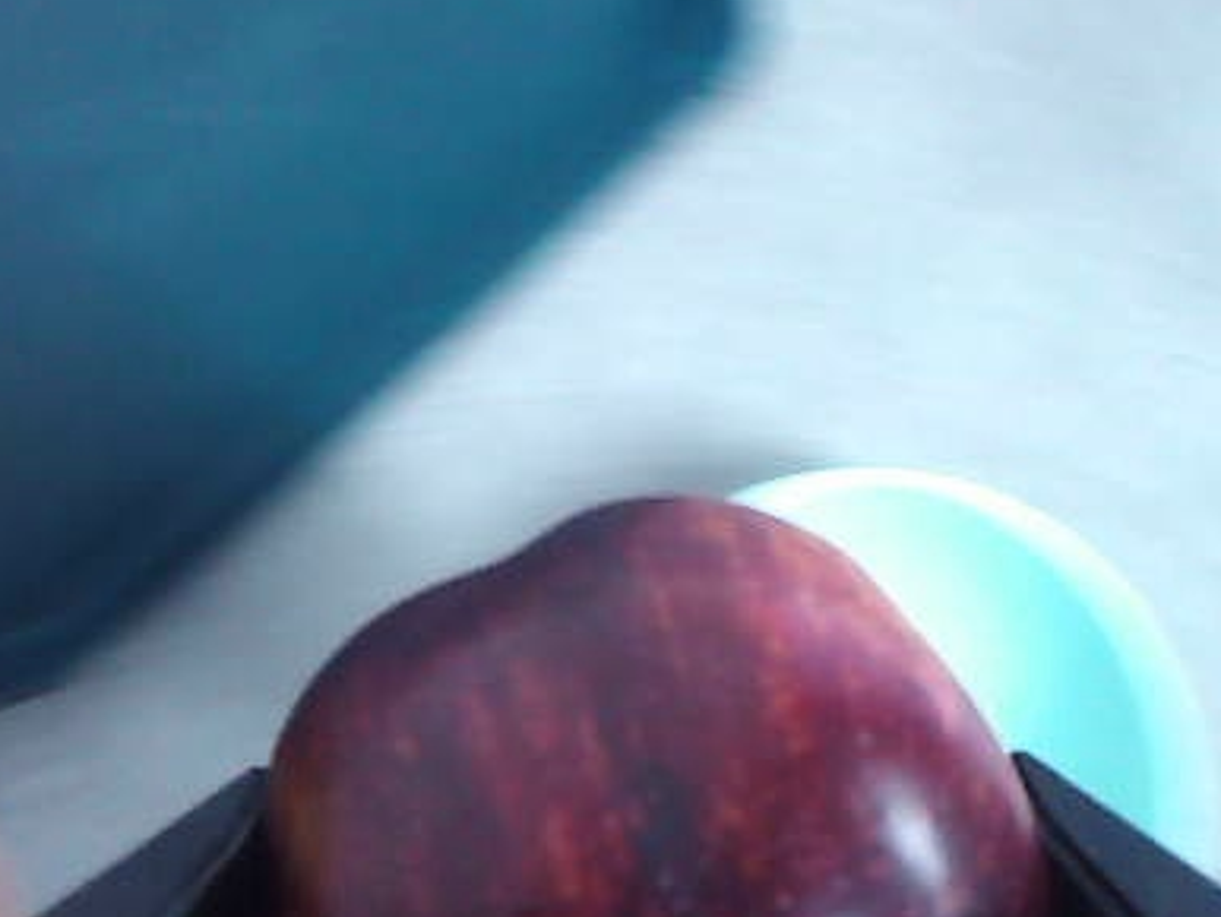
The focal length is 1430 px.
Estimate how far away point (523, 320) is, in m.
0.349
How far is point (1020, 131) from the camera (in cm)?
40.7
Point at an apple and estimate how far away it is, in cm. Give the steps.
Location: (662, 864)
Edge pixels: (276, 856), (1042, 856)
Apparent size = 1042 − 276 = 766 px
True size ≈ 5.6 cm
Distance from the camera = focal length × true size / apparent size = 1430 × 5.6 / 766 = 10.5 cm
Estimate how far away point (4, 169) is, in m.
0.329
